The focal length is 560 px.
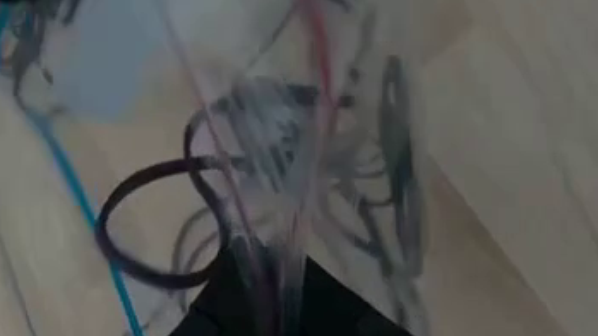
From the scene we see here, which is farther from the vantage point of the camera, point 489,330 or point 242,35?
point 242,35

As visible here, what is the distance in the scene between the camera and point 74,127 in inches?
11.03

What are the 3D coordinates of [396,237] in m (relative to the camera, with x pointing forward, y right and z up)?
(0.225, 0.037, -0.027)

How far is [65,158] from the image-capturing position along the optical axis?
0.924 feet

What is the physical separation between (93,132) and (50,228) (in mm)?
58

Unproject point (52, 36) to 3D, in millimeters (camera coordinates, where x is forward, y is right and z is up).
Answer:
(288, -136, 72)

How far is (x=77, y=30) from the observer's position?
11.13 inches

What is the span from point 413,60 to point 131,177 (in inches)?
5.60

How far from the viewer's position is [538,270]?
20.9 cm

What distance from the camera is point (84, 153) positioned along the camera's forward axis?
0.277 metres

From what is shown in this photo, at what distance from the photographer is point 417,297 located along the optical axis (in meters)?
0.222

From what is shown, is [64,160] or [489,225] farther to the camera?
[64,160]

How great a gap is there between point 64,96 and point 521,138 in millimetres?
219

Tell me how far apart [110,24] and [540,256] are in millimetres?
219

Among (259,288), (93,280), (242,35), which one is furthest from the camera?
(93,280)

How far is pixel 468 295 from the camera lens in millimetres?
216

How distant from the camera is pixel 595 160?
20.5 centimetres

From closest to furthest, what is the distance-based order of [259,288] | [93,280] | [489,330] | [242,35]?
[259,288], [489,330], [242,35], [93,280]

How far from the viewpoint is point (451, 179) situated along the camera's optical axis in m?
0.220

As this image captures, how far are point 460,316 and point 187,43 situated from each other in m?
0.164

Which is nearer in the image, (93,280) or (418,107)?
(418,107)

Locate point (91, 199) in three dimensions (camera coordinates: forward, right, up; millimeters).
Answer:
(275, -107, -16)
